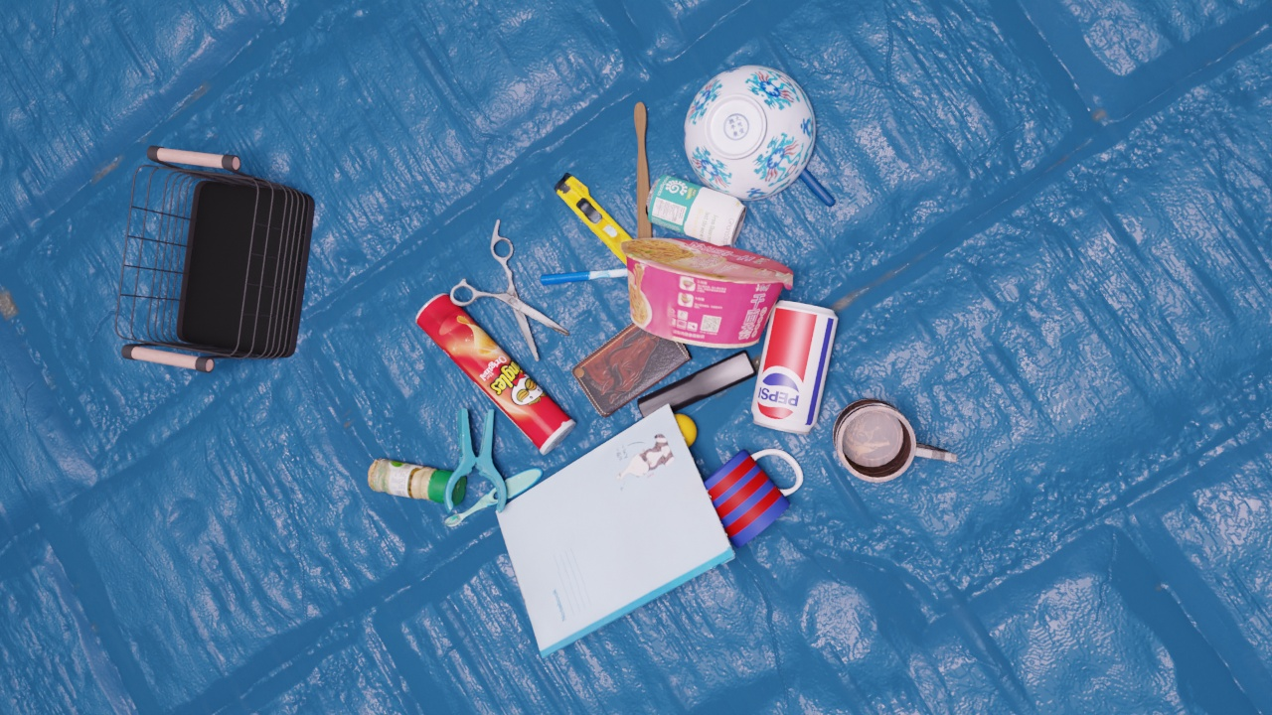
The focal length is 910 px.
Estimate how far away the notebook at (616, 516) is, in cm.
98.5
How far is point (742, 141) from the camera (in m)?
0.922
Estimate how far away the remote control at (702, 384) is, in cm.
101.2
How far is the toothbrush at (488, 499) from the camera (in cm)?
106.0
